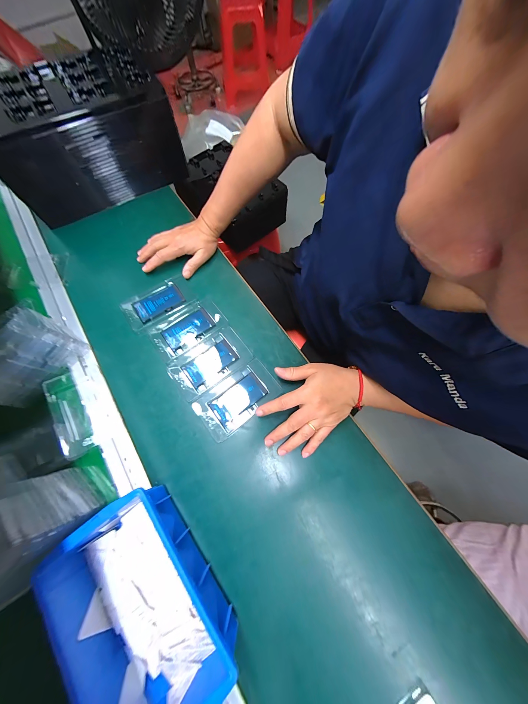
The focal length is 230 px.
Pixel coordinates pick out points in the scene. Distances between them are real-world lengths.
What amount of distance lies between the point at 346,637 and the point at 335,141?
1.782ft

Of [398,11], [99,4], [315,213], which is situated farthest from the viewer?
[315,213]

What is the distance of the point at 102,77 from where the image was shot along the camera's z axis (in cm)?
43.6

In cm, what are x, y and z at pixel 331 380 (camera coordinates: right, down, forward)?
(9.9, 4.3, 33.2)

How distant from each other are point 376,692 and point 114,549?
33.8 centimetres

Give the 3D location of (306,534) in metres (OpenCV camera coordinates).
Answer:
(0.057, 0.247, 0.306)

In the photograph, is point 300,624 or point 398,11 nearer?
point 398,11

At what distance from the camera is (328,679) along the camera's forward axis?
255 millimetres

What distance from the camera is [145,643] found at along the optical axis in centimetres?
24.7

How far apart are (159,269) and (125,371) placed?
0.688 feet

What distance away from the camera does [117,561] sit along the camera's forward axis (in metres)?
0.275

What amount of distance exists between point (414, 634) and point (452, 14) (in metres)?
0.548

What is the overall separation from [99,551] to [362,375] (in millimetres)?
417

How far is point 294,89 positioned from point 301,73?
0.020 metres

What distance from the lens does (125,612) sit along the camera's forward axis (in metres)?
0.256

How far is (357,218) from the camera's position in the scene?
0.221m

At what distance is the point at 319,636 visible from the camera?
26.9 centimetres

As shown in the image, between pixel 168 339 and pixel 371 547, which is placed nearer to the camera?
pixel 371 547

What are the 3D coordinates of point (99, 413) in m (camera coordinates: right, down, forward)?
(-0.254, 0.095, 0.350)

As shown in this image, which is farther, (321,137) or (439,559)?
(439,559)

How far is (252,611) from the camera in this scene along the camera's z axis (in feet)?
0.930

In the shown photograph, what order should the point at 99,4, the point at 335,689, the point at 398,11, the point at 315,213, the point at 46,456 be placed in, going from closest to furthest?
1. the point at 398,11
2. the point at 335,689
3. the point at 46,456
4. the point at 99,4
5. the point at 315,213

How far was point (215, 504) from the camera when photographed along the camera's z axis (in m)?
0.310
